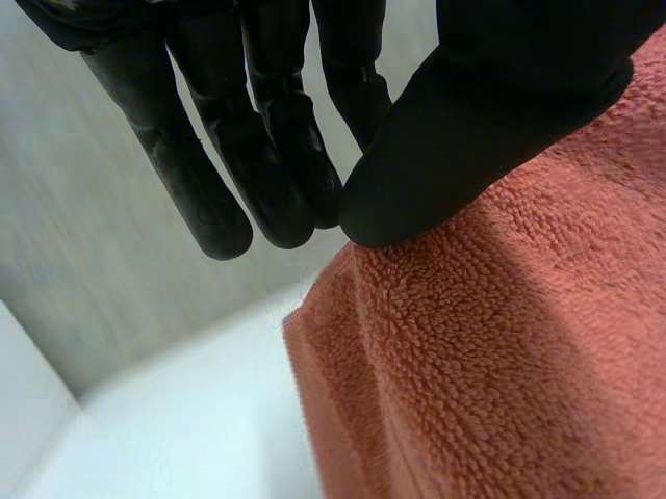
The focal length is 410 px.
Depth estimate for the spot at (44, 314), please. Report lengths in inches. Tell me briefly. 22.2 inches from the camera.
nearer the camera? the spot at (94, 308) or the spot at (284, 461)
Tell me briefly. I'd say the spot at (284, 461).
What's the depth to the spot at (317, 108)? Report lengths in inches. Tell me briefly. About 23.2 inches from the camera.
